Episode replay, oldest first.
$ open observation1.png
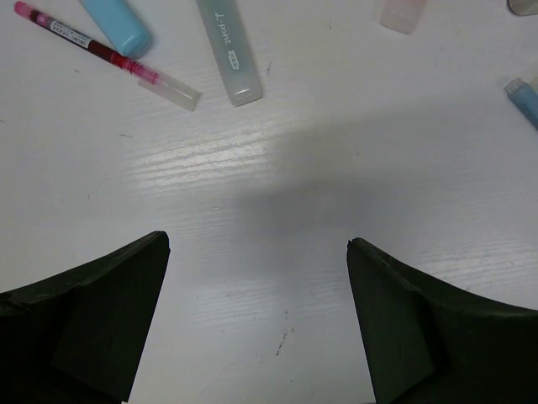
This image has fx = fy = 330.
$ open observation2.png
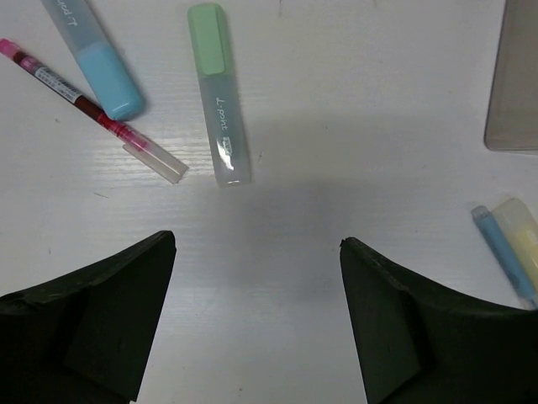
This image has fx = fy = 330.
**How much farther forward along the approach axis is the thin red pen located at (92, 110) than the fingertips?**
Roughly 10.2cm

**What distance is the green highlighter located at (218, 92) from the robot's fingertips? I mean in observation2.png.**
Roughly 11.9cm

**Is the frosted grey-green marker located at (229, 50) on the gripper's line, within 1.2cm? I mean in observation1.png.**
No

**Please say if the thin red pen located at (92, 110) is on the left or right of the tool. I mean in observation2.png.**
Left

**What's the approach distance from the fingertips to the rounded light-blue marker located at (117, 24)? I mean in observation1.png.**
Roughly 14.7cm

